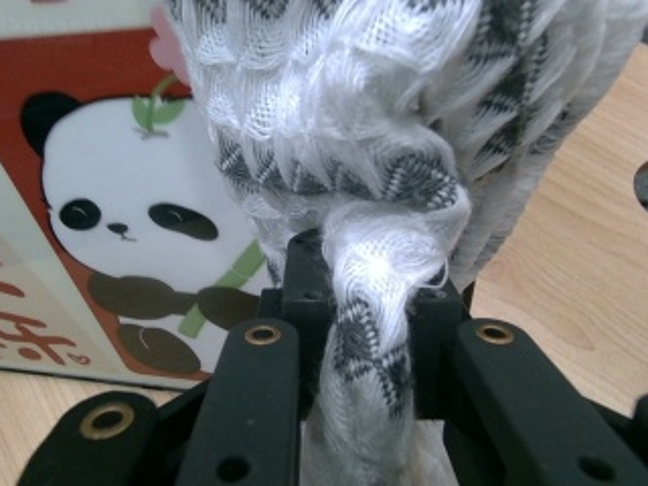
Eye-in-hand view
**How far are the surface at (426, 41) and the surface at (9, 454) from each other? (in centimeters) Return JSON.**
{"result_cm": 29.2}

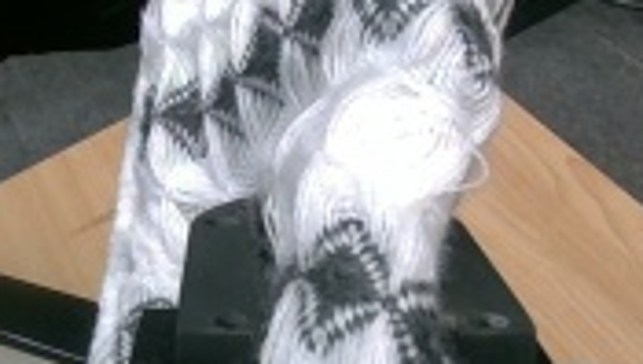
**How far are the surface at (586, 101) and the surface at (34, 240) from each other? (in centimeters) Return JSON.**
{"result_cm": 112.5}

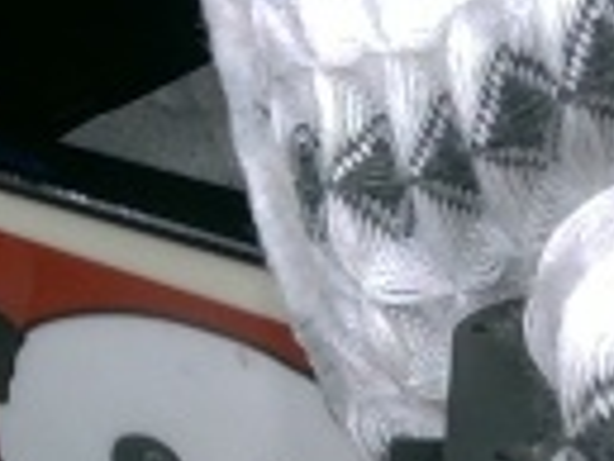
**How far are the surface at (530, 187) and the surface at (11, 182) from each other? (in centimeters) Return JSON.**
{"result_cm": 9.4}

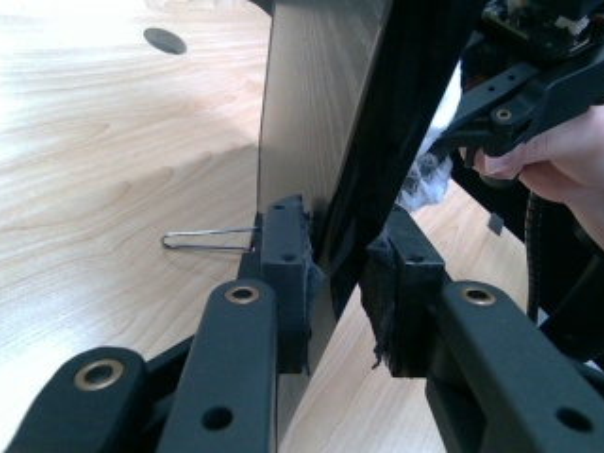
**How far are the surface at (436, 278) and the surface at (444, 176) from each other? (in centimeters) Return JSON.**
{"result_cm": 13.1}

